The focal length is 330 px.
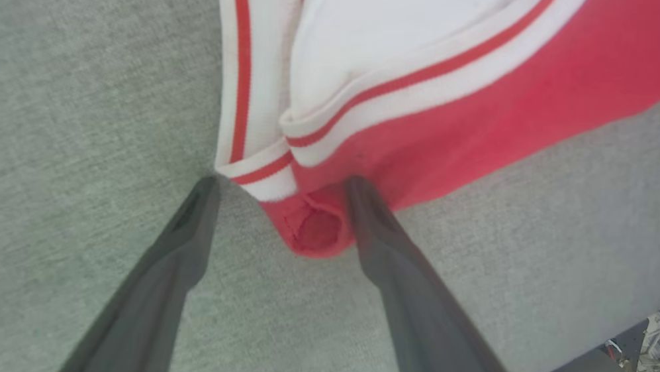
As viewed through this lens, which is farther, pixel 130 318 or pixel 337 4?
pixel 337 4

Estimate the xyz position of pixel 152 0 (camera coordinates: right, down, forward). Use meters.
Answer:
(-0.046, -0.049, 0.077)

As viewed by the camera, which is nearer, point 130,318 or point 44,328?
point 130,318

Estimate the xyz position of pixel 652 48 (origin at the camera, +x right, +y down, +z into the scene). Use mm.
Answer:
(112, -47, 113)

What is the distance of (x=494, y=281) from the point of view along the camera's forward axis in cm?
13.8

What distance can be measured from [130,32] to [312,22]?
0.160ft

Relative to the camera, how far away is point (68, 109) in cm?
7.9

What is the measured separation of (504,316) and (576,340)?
0.06m

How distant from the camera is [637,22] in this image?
4.29 inches

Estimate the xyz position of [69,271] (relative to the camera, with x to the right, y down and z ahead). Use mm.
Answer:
(-79, 26, 91)

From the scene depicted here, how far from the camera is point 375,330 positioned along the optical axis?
131mm

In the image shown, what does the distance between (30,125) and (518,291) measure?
185 millimetres

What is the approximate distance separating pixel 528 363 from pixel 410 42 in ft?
0.55

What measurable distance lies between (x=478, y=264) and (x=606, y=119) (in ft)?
0.23

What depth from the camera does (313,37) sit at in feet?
0.27

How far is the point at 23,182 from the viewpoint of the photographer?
8.1 centimetres

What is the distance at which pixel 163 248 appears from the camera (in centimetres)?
7.2

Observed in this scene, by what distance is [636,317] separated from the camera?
0.18 metres

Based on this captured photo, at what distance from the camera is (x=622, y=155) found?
0.13 meters

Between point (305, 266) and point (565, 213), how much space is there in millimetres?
107
